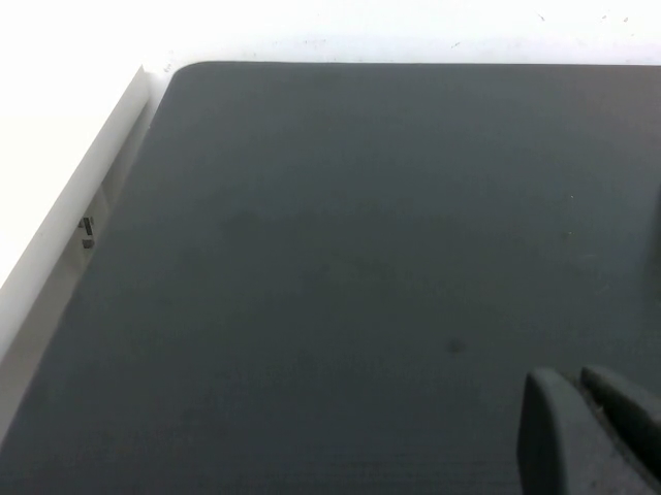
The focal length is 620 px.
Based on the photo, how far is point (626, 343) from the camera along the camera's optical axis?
1.067 feet

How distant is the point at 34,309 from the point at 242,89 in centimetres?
27.0

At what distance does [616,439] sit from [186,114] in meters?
0.489

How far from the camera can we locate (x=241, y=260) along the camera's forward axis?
0.383 meters

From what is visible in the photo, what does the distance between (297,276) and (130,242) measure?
11.3 cm

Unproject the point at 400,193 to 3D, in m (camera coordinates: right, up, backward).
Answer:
(0.051, 0.044, -0.433)

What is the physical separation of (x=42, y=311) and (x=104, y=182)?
15.4cm

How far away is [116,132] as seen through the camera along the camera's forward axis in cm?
54.2

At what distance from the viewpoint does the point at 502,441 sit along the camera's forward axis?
0.932 ft

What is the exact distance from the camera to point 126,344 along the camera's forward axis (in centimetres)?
33.3

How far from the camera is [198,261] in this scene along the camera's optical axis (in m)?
0.383

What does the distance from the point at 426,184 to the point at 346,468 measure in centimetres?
22.8

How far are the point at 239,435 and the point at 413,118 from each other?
1.047 ft

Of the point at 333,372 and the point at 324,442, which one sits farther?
the point at 333,372

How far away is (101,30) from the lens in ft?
2.004

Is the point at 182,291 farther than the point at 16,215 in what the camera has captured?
No

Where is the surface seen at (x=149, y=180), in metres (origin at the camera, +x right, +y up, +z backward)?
(-0.128, 0.054, -0.452)

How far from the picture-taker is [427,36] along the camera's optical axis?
0.603 metres

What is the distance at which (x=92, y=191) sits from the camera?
0.485 meters

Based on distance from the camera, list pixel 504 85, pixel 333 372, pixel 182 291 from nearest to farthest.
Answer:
pixel 333 372, pixel 182 291, pixel 504 85

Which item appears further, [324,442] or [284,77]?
[284,77]

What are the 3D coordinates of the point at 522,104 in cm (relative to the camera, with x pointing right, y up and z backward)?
(16.4, 12.7, -52.7)

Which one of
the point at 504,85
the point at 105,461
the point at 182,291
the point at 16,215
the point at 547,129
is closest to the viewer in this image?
the point at 105,461
